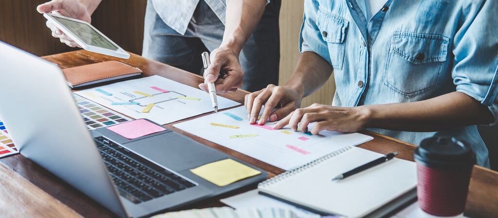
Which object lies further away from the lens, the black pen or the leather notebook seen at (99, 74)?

The leather notebook, by depth.

